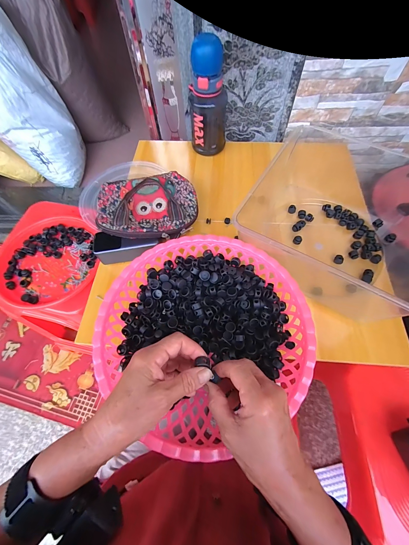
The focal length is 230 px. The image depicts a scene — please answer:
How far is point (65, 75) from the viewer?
1117 mm

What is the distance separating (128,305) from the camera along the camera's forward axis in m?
0.387

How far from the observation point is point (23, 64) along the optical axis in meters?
0.952

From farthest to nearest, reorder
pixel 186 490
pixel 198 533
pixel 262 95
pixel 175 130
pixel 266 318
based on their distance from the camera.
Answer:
pixel 175 130, pixel 262 95, pixel 266 318, pixel 186 490, pixel 198 533

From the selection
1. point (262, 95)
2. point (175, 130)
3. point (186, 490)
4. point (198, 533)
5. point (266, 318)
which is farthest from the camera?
point (175, 130)

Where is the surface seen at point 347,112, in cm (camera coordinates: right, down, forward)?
(37.6, -42.0, 61.3)

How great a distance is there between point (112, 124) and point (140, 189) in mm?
1243

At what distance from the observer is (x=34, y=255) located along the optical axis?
54.8 centimetres

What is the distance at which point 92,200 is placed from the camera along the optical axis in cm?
58.6

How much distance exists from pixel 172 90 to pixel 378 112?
0.586 m

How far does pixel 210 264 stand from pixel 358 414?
36.5 centimetres

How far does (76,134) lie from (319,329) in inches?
56.63

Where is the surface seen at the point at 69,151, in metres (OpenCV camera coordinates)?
(-0.706, -0.633, 1.218)

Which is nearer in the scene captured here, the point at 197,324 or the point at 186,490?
the point at 186,490

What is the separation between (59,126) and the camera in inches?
44.77

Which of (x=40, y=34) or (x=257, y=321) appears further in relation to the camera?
(x=40, y=34)

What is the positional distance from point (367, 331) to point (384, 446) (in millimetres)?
184

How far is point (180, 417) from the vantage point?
1.098 feet

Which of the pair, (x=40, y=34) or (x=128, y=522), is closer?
(x=128, y=522)

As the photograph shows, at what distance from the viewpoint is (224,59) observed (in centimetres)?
53.0

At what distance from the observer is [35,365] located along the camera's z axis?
0.881 m

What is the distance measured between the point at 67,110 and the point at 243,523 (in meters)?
1.596

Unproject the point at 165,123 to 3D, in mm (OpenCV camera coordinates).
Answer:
(-135, -519, 816)
